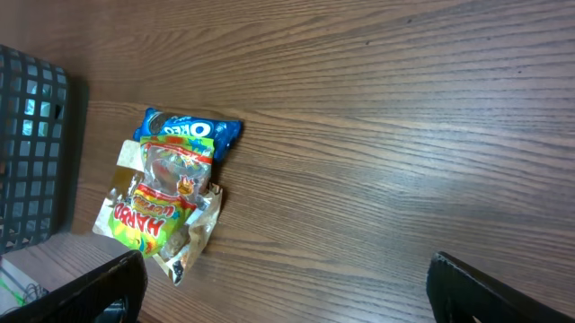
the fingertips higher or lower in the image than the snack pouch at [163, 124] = lower
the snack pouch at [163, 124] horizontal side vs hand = left
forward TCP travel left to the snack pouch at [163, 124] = 33.5 cm
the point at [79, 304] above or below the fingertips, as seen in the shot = below
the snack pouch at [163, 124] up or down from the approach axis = down
